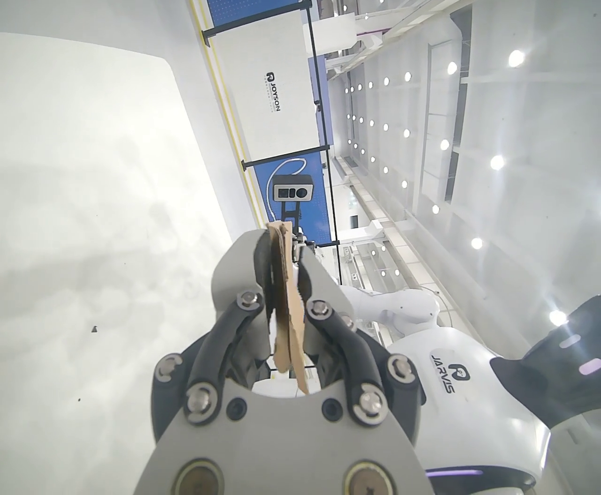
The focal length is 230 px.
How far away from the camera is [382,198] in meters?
6.860

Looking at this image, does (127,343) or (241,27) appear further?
(241,27)

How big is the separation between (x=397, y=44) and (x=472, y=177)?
370.6 cm

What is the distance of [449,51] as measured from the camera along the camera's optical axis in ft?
12.338

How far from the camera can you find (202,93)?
2.130 metres

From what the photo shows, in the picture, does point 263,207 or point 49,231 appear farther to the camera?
point 263,207

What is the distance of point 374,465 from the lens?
0.048 m

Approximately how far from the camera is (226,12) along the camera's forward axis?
2.176 meters

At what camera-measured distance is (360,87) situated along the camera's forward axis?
6.445 meters

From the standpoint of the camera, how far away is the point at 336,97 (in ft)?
21.987

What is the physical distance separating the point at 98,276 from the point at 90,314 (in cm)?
5.0

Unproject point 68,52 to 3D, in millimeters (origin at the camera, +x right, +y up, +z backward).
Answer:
(-296, 271, -264)

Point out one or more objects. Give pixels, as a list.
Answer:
- carton (283, 299)

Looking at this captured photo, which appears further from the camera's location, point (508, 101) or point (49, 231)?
point (508, 101)

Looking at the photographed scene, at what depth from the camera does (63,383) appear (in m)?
0.226

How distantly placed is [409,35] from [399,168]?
9.447 feet

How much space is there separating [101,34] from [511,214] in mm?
5160

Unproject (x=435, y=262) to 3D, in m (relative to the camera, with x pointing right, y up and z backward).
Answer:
(3.456, -0.258, -5.153)
